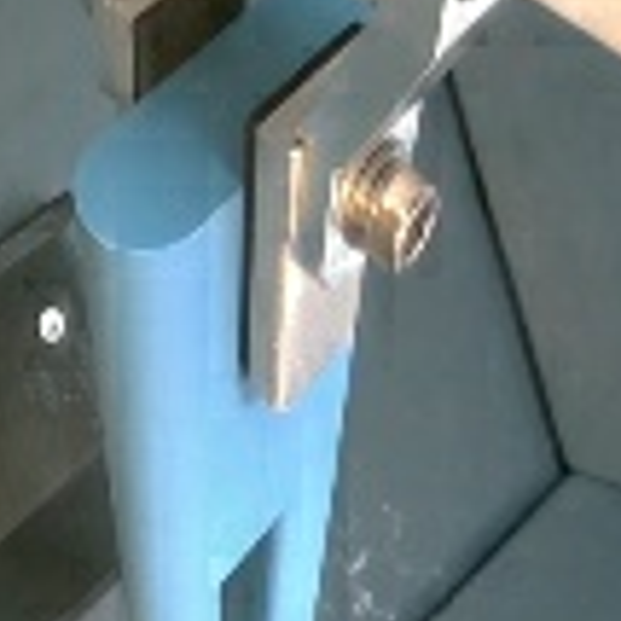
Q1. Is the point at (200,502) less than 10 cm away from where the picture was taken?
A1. No.

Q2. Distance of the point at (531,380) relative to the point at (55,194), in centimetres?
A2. Approx. 27.3 cm.

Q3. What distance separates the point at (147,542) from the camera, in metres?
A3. Approx. 0.156 m.

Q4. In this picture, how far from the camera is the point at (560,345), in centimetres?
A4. Approx. 49.9 cm.

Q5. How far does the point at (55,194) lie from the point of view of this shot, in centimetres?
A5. Approx. 36.8 cm.

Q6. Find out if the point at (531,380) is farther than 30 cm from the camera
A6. Yes.

